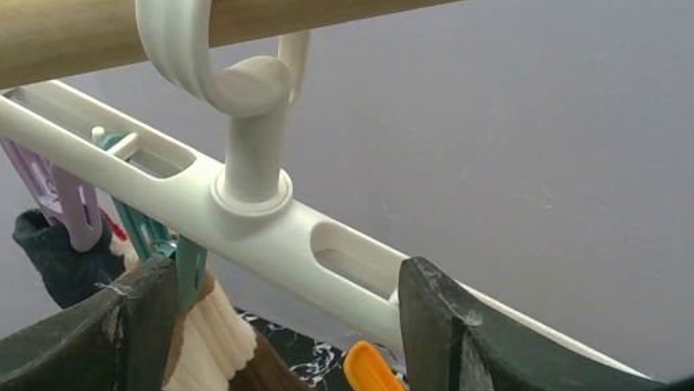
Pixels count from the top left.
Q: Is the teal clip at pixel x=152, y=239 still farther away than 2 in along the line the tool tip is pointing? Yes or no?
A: no
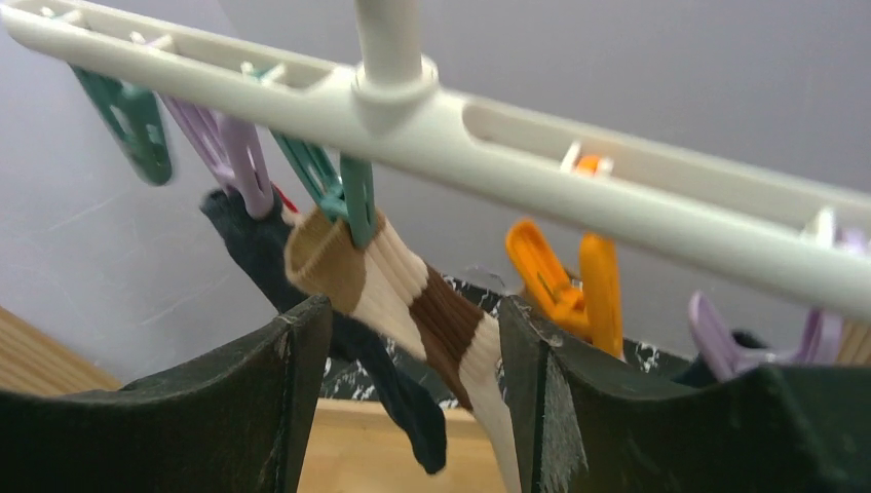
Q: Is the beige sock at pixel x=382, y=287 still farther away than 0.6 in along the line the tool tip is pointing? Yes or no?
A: yes
